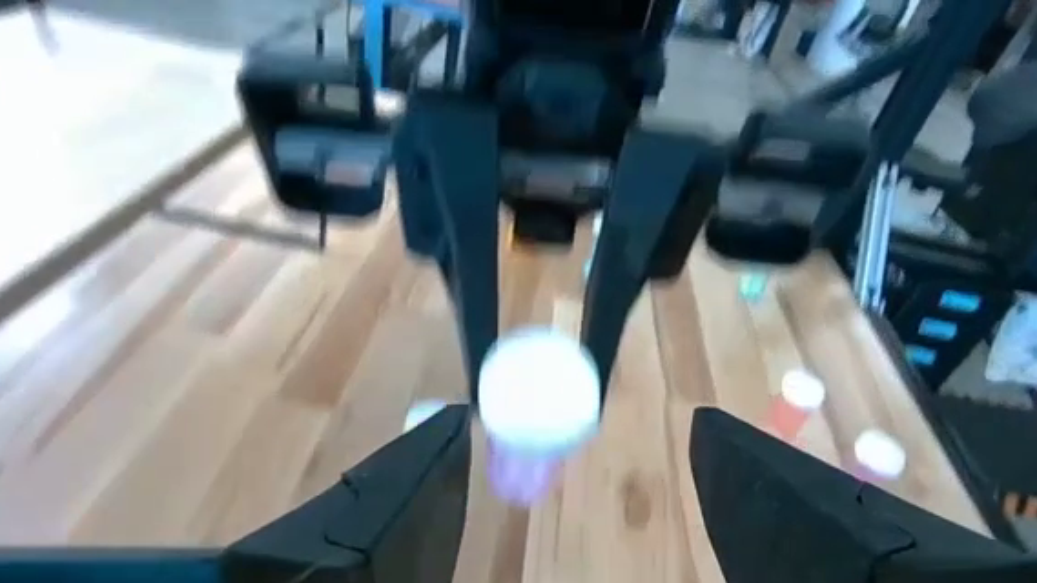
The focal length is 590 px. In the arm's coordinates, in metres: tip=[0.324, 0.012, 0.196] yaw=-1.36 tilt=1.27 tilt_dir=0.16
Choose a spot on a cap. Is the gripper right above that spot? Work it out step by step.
Cap: at (538, 387)
Going straight down, the gripper lands: below the image
Error right in the image ≈ -0.009 m
Error up in the image ≈ 0.013 m
Image right, in the arm's axes = (cos(yaw), sin(yaw)) = (cos(-1.36), sin(-1.36)) = (0.209, -0.978)
Image up, in the arm's axes = (-sin(yaw), cos(yaw)) = (0.978, 0.209)
Move = error right × image right + error up × image up = -0.009 × (0.209, -0.978) + 0.013 × (0.978, 0.209) = (0.011, 0.012) m
New position = tip + move = (0.324, 0.012) + (0.011, 0.012) = (0.335, 0.024) m
Length of the move = √(0.011² + 0.012²) = 0.016 m
Lined up (within 0.02 m)? 0.016 < 0.02, so yes
